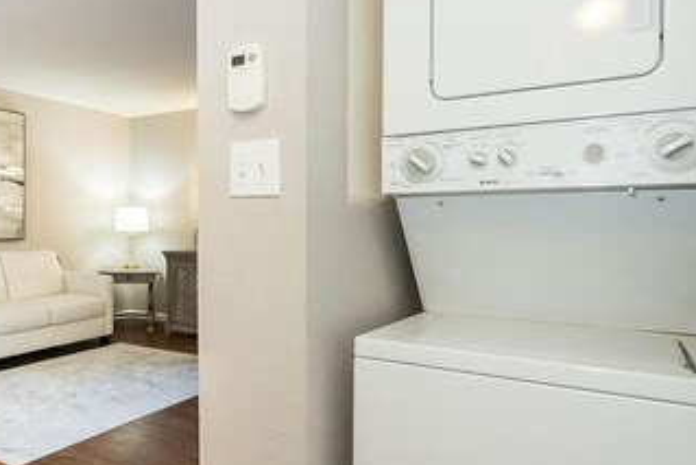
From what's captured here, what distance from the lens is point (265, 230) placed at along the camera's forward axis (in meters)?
1.10

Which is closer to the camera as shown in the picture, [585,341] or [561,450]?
[561,450]

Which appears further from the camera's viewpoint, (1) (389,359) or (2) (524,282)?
(2) (524,282)

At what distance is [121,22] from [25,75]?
5.03ft

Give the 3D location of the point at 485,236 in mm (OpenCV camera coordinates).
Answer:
(299, 10, 1423)

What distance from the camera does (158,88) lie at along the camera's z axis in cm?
479

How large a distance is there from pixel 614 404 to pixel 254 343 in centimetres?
61

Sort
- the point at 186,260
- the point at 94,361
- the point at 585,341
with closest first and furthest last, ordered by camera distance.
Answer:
the point at 585,341
the point at 94,361
the point at 186,260

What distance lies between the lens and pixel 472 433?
106 cm

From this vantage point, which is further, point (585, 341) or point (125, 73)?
point (125, 73)

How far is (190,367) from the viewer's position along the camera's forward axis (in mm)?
4001

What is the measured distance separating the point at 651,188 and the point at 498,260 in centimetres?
34

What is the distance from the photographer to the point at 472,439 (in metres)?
1.06

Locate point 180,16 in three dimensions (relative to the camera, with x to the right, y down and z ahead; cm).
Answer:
(-104, -132, 320)

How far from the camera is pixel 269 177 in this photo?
1.09m

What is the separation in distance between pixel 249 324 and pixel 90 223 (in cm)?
509

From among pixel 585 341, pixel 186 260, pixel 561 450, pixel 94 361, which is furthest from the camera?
pixel 186 260

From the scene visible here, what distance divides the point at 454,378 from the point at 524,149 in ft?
1.55

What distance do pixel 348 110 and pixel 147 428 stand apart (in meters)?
2.23

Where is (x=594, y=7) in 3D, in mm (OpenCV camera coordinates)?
(435, -422, 1170)

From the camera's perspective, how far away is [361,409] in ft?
3.72

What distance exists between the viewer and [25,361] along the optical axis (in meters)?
3.85

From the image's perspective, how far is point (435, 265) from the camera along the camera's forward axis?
150 centimetres
